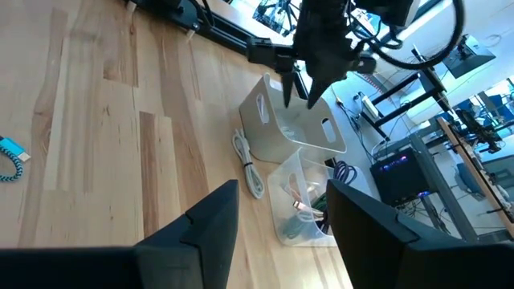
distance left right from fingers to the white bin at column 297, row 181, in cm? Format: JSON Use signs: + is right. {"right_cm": 4.1}
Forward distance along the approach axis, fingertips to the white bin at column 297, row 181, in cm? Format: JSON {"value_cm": 24.2}
